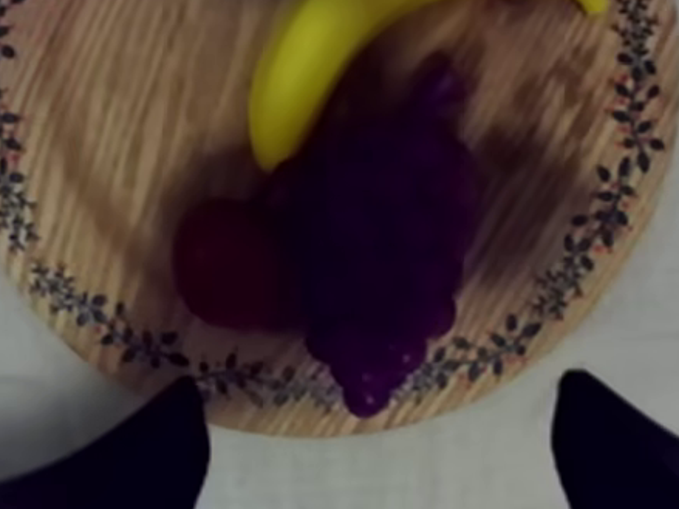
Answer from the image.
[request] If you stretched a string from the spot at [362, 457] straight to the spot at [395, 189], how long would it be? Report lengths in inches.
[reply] approx 5.4 in
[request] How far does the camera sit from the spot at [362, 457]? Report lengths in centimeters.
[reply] Estimated at 26.5 cm.
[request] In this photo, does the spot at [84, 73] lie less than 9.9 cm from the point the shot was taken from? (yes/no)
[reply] No
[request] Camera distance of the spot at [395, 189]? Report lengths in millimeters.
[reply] 187 mm or so.
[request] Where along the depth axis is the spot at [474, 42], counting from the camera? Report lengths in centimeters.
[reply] I'd say 21.8 cm.
